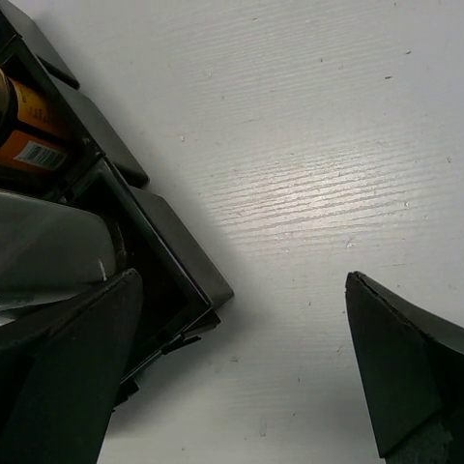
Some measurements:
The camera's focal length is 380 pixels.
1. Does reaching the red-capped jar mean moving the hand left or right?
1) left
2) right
1
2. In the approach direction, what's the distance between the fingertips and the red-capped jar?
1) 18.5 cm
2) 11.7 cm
2
